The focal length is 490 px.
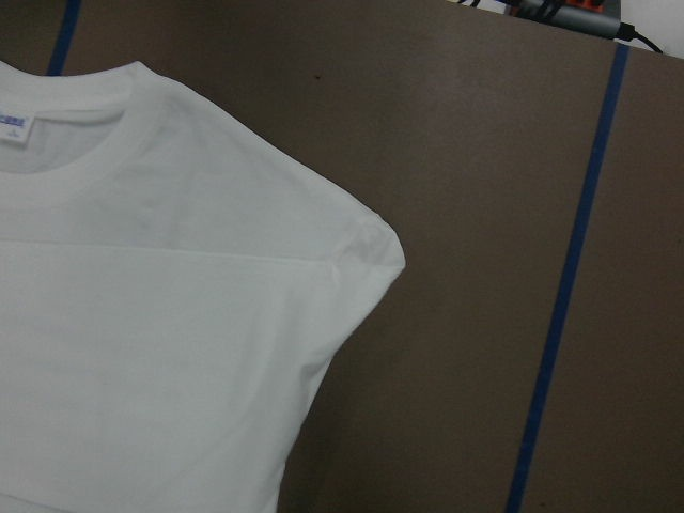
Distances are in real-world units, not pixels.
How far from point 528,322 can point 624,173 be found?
132 mm

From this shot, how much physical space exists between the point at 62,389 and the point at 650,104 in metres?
0.474

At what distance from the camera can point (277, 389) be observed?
1.131 feet

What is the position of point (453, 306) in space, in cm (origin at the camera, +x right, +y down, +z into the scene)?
(8.0, 3.7, 35.8)

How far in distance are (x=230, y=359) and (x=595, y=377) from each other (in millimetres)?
263

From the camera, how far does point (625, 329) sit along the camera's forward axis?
36.0cm

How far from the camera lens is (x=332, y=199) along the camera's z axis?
1.173 feet

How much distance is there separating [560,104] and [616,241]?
0.109 metres

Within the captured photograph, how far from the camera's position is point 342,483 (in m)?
0.349

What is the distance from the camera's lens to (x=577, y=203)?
363 millimetres

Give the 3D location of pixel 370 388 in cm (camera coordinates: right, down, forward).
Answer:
(1.9, 9.6, 35.3)

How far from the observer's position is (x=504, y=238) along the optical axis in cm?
36.0

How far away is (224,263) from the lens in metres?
0.354

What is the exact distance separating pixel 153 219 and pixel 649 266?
1.188ft

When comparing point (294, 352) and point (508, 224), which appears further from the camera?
point (508, 224)

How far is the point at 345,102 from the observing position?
362mm

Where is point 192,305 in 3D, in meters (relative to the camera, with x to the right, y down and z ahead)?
(-0.107, 0.036, 0.351)

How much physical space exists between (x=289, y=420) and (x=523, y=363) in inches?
6.73

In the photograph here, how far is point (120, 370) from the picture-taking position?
347 millimetres
